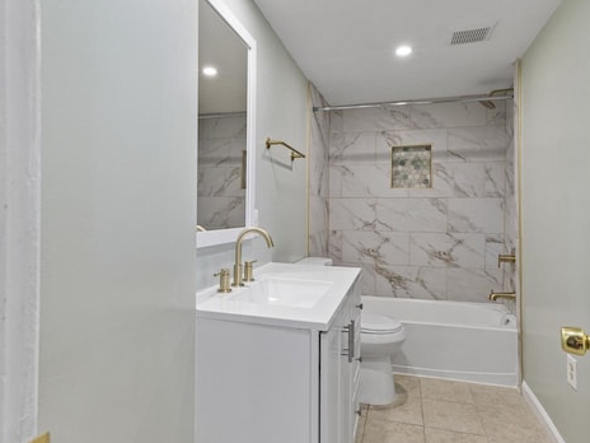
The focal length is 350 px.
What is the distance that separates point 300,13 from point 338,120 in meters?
1.83

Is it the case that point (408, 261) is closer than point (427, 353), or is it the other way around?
point (427, 353)

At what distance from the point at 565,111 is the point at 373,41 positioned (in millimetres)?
1177

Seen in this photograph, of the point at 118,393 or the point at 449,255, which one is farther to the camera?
the point at 449,255

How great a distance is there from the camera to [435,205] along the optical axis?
3499mm

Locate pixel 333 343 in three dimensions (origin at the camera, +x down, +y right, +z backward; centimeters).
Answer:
(40, 13, -117)

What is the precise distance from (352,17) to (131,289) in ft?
6.54

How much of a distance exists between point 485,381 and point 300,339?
89.9 inches

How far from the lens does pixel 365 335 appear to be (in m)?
2.27

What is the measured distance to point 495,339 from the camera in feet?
8.70

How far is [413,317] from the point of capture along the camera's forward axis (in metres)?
3.31

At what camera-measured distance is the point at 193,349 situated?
2.98ft

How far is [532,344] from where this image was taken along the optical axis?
2.37m

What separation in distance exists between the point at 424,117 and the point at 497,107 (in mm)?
648

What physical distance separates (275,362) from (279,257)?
48.6 inches

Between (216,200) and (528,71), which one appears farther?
(528,71)

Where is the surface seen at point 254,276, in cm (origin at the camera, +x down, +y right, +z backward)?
(28, -20, -177)

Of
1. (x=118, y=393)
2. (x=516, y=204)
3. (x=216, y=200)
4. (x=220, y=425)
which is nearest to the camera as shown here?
(x=118, y=393)

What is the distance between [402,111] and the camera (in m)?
3.55

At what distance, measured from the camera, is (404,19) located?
2046 millimetres

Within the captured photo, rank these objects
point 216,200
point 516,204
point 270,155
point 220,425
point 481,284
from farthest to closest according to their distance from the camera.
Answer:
point 481,284 → point 516,204 → point 270,155 → point 216,200 → point 220,425

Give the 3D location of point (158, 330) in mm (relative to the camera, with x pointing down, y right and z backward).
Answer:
(235, -296, -763)

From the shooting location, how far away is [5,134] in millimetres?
286
